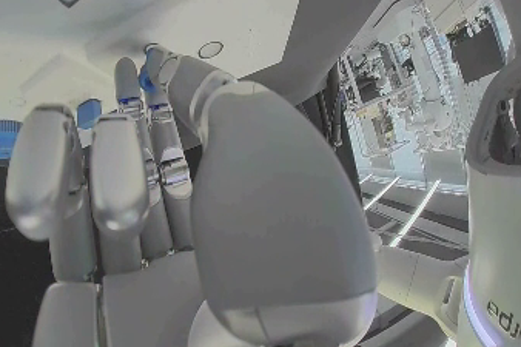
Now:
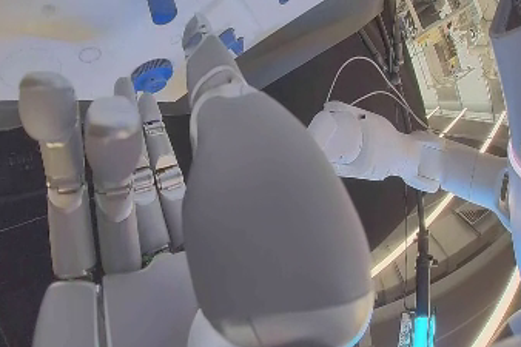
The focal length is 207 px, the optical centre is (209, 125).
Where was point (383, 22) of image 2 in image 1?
[323, 99]
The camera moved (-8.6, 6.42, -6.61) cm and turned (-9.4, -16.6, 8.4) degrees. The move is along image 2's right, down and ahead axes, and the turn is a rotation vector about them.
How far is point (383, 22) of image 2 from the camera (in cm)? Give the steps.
Match in image 1: (323, 99)
Lens distortion: too large to triangulate
Depth by eye ≈ 54.7 cm
